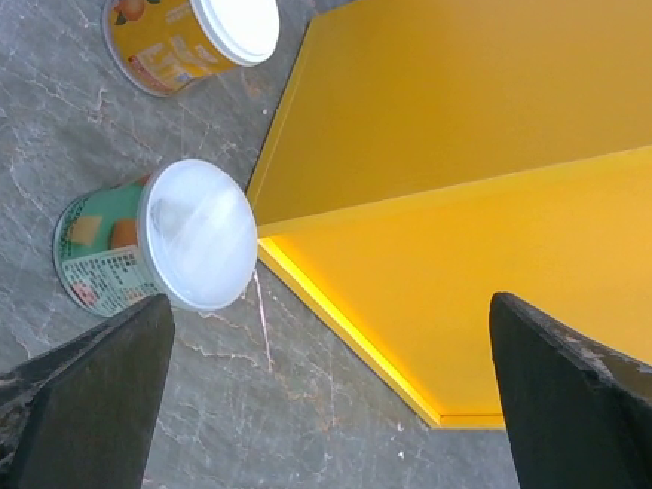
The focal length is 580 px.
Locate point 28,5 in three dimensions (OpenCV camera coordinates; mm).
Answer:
(-144, -116, 278)

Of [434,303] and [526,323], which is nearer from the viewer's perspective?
[526,323]

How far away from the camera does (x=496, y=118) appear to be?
0.316 meters

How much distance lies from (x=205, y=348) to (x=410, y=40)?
0.252m

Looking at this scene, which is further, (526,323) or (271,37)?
(271,37)

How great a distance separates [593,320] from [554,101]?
0.166 m

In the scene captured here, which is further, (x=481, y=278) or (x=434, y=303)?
(x=434, y=303)

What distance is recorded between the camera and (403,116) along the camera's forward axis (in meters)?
0.361

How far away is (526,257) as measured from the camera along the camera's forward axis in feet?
1.141

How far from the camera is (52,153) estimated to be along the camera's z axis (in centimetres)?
27.8

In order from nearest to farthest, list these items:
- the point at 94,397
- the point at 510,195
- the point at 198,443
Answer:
1. the point at 94,397
2. the point at 510,195
3. the point at 198,443

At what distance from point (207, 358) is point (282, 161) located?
0.464ft

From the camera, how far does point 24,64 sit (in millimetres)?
271

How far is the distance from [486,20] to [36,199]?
0.956 ft

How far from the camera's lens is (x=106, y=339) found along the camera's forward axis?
0.113 m

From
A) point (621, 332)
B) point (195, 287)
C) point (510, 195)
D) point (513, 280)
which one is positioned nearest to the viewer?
point (195, 287)

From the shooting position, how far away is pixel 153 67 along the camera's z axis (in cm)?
31.1

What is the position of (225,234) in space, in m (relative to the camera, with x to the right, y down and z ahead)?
(-0.046, -0.005, 0.267)

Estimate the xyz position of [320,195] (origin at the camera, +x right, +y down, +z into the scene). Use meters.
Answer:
(-0.004, -0.030, 0.357)

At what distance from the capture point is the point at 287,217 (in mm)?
360

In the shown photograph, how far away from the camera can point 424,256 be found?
0.369 meters

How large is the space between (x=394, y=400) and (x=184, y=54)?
1.211 ft

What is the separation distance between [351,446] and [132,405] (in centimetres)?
37.3
